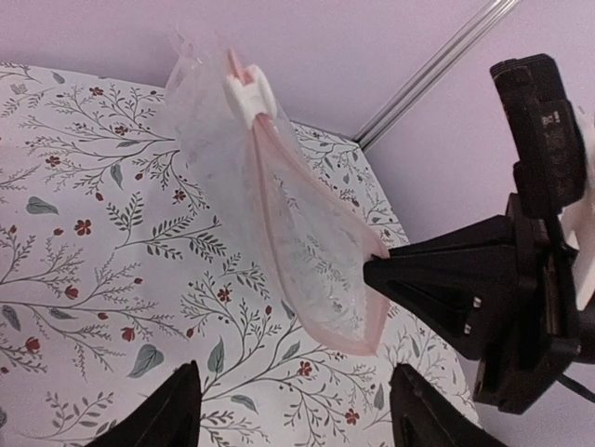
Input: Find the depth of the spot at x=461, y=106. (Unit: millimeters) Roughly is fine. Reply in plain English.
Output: Roughly 516 millimetres.
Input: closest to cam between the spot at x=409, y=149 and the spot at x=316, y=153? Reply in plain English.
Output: the spot at x=316, y=153
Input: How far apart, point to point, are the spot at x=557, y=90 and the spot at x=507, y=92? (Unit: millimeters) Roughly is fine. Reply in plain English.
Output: Approximately 17 millimetres.
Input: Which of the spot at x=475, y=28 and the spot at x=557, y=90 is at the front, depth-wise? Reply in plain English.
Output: The spot at x=557, y=90, I think.
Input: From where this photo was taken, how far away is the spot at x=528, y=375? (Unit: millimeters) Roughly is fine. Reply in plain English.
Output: That's 90 millimetres.
